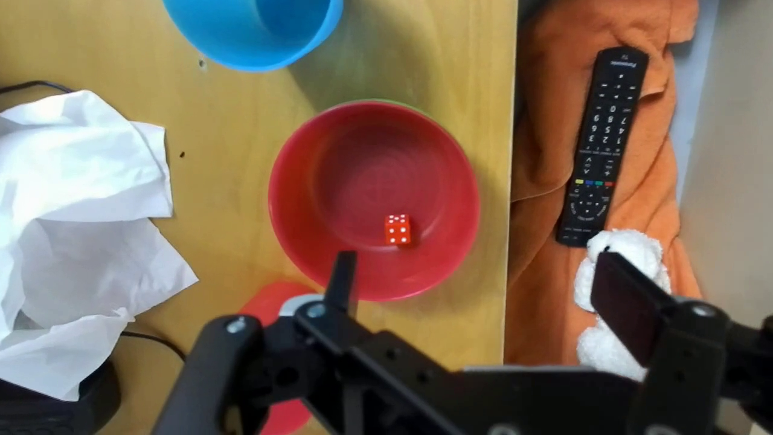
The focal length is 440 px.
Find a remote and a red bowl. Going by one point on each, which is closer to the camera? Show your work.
Remote: at (604, 145), depth ≈ 46.5 cm
Red bowl: at (423, 272), depth ≈ 27.6 cm
Compare the depths: 27.6 < 46.5
Closer to the camera: red bowl
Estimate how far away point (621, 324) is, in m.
0.14
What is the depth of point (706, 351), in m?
0.09
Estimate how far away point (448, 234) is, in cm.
28.1
